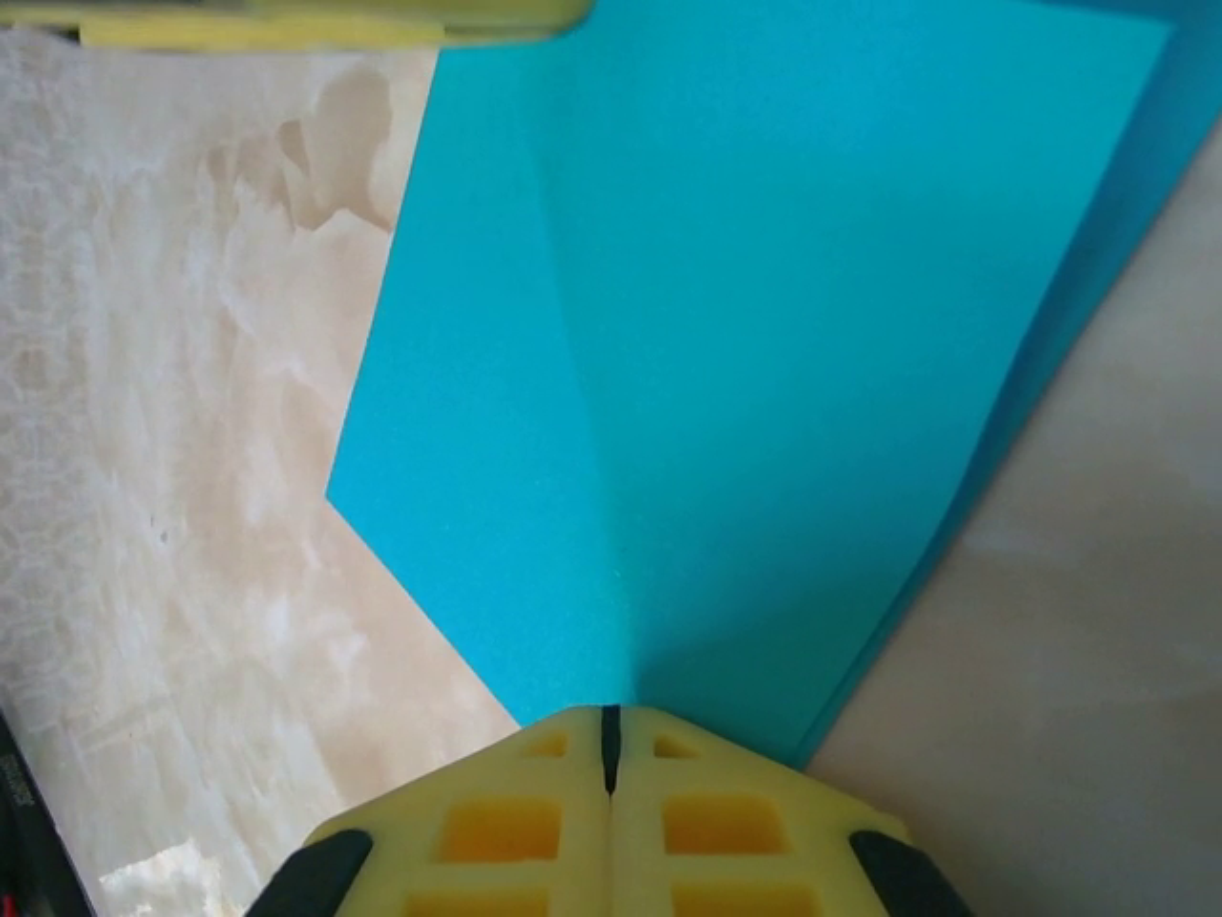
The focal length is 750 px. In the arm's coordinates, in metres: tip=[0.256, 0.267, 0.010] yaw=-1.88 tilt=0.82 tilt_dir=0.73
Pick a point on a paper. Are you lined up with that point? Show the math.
Paper: pixel (764, 344)
Where the gripper would land if lowered vertically: (634, 741)
Error right in the picture ≈ 0.018 m
Error up in the picture ≈ 0.049 m
Picture right, in the arm's axes = (cos(yaw), sin(yaw)) = (cos(-1.88), sin(-1.88)) = (-0.304, -0.953)
Picture up, in the arm's axes = (-sin(yaw), cos(yaw)) = (0.953, -0.304)
Move = error right × picture right + error up × picture up = 0.018 × (-0.304, -0.953) + 0.049 × (0.953, -0.304) = (0.041, -0.032) m
Goal = tip + move = (0.256, 0.267) + (0.041, -0.032) = (0.297, 0.235) m
Distance to move = √(0.041² + (-0.032)²) = 0.052 m
Lined up (within 0.02 m)? 0.052 ≥ 0.02, so no
